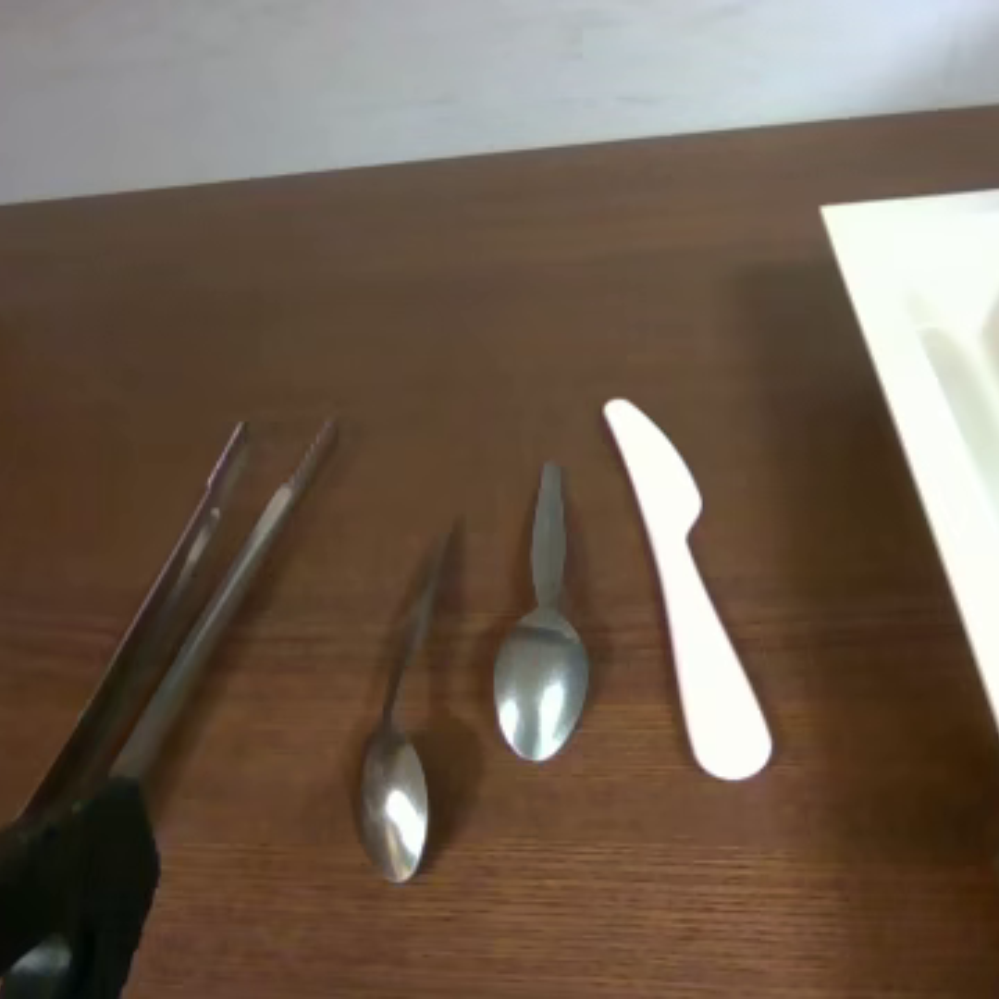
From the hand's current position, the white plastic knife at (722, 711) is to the right.
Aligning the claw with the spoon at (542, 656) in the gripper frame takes 1.3 cm left and 9.0 cm down.
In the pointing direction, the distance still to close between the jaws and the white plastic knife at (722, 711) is 14.0 cm.
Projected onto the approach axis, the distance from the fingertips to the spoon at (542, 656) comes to 15.4 cm.
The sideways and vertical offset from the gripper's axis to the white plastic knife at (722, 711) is 4.1 cm right and 9.9 cm down.
